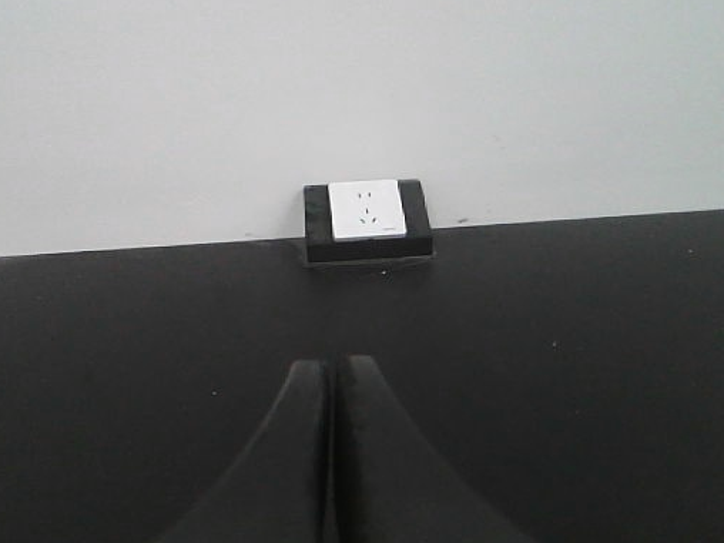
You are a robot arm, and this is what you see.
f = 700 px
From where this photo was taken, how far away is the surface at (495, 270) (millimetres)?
775 millimetres.
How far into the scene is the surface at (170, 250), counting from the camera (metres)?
0.854 metres.
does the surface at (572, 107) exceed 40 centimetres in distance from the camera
Yes.
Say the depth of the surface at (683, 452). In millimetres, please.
495 millimetres.
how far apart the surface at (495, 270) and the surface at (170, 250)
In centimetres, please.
38.9 centimetres.
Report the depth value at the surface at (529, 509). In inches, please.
17.6 inches.
